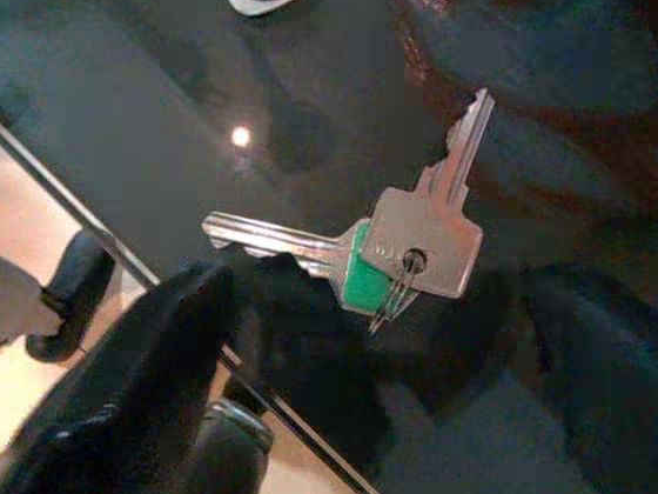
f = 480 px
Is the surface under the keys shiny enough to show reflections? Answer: Yes, it's reflective.
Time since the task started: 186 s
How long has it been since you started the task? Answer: 186 seconds.
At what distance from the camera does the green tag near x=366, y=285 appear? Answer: 0.097 metres
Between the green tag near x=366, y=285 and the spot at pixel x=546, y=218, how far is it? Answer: 0.050 metres
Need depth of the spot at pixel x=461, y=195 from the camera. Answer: 0.100 metres
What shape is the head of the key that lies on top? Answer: It is roughly square with rounded corners.
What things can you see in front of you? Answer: Two keys, a metal ring, a dark glossy surface and black gripper fingers.
